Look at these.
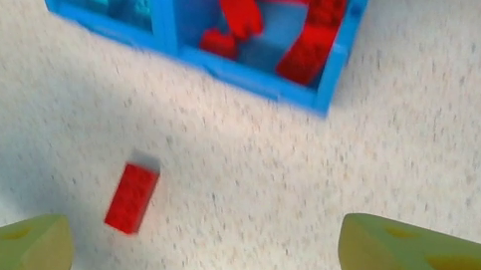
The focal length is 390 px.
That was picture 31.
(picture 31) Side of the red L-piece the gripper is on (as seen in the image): right
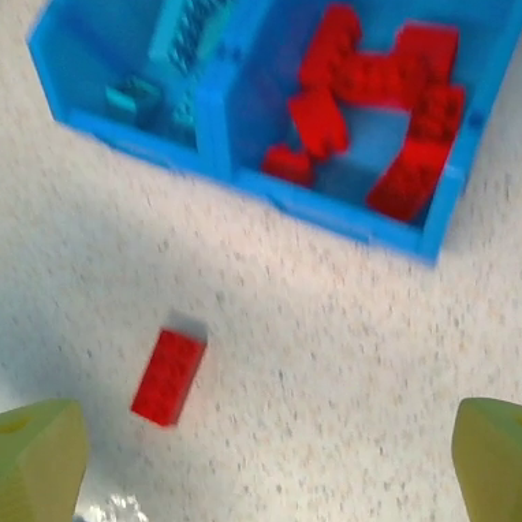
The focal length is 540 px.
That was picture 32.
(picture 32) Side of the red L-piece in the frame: left.
